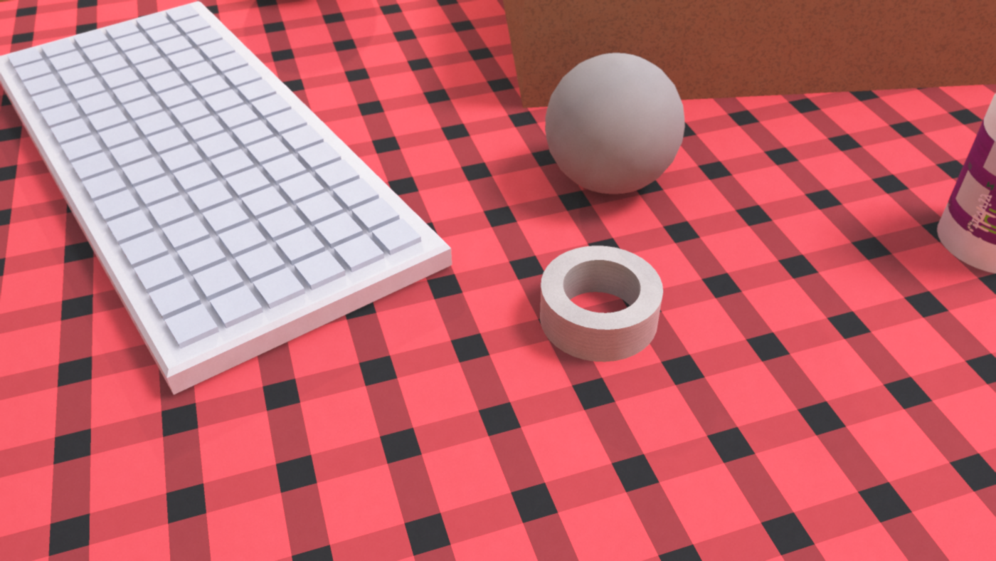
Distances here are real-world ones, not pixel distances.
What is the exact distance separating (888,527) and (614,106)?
203 mm

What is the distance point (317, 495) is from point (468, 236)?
0.495 feet

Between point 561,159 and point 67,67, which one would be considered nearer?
point 561,159

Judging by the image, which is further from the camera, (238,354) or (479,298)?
(479,298)

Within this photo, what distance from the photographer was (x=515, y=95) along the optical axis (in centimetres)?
50.5

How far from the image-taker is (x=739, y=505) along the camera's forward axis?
0.306 m

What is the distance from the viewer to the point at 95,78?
1.609 feet

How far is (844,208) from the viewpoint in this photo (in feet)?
1.399

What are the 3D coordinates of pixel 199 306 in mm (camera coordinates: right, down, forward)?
(-122, 11, 357)

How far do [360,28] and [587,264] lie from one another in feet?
0.921

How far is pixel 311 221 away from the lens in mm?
396

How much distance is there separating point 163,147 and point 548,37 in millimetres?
207

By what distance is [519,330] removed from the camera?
36.9cm

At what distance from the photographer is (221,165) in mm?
428

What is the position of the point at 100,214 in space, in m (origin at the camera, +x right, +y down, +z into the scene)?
(-0.185, -0.031, 0.406)

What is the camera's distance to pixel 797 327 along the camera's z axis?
36.8 centimetres
